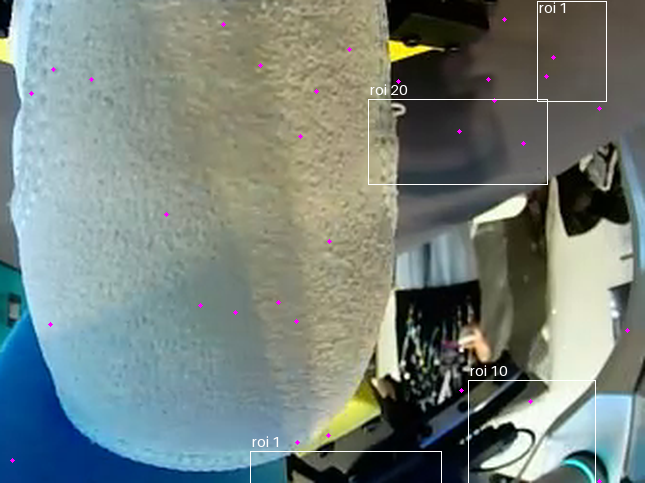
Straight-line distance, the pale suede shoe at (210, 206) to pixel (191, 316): 16 millimeters.
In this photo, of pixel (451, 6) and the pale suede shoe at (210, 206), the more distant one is pixel (451, 6).
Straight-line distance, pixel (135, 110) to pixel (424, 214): 430 millimeters.
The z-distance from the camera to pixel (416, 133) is 247 millimeters.
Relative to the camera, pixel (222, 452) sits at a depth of 62 millimeters.
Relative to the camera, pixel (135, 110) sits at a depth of 47 millimeters.
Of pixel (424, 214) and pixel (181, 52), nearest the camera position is pixel (181, 52).
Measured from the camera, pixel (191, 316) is 56 millimeters away.
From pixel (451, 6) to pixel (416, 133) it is 176 millimeters.
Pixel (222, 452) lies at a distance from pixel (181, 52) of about 64 millimeters.
